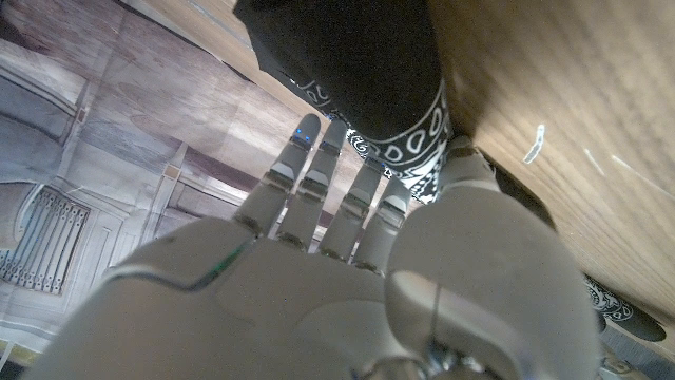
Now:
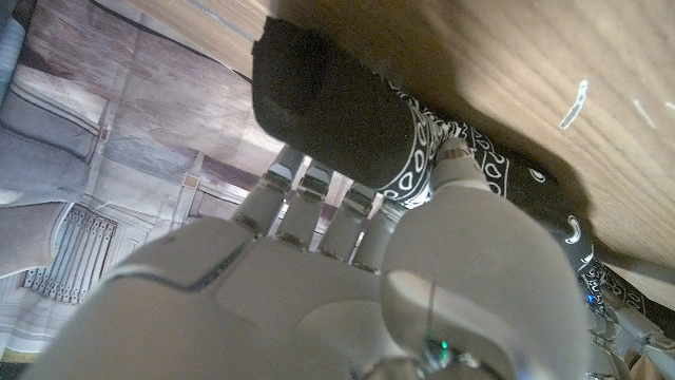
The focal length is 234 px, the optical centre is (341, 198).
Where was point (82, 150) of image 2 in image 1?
[56, 130]
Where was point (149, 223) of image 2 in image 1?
[125, 211]
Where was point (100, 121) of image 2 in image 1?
[78, 102]
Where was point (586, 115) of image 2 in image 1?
[546, 155]
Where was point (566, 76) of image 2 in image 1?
[526, 118]
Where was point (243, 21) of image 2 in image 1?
[227, 18]
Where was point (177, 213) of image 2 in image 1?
[155, 204]
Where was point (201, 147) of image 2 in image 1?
[185, 137]
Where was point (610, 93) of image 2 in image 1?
[564, 139]
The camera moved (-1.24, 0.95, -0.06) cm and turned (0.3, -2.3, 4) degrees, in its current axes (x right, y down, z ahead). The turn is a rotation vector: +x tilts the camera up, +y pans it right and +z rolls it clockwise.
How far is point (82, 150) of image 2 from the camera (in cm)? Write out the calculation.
In image 1: (56, 130)
Lens distortion: small
Without the rotation = (56, 130) rotated by (-0.3, 2.3, -4) degrees = (75, 153)
Shift in x = 75 - 82 = -7 px, too small to triangulate
Depth: about 45.7 cm
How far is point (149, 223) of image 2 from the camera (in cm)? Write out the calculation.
In image 1: (125, 211)
Lens distortion: small
Without the rotation = (125, 211) rotated by (-0.3, 2.3, -4) degrees = (143, 226)
Shift in x = 143 - 149 = -6 px, too small to triangulate
Depth: about 48.3 cm
